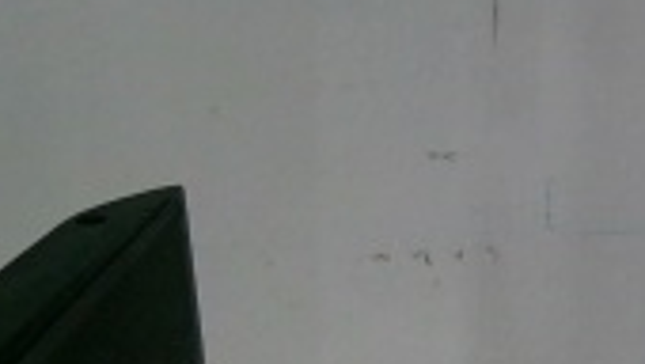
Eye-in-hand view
### Please report the distance between the lens and point (343, 153).
About 0.216 meters.

### Quick one: depth of point (134, 153)?
About 0.228 meters.

### Estimate depth: point (263, 9).
About 0.211 meters.

### Are the camera and point (639, 305) separated by more than 0.3 meters? (yes/no)
No.

### Could you check if point (593, 172) is closer to the camera than 0.09 meters? (yes/no)
No.

### For this image, determine the depth of point (521, 164).
About 0.208 meters.

### What is the true 3D distance from point (514, 17) to point (134, 153)?
About 0.104 meters.

### Tell me the distance between the camera and point (514, 17).
About 0.199 meters.

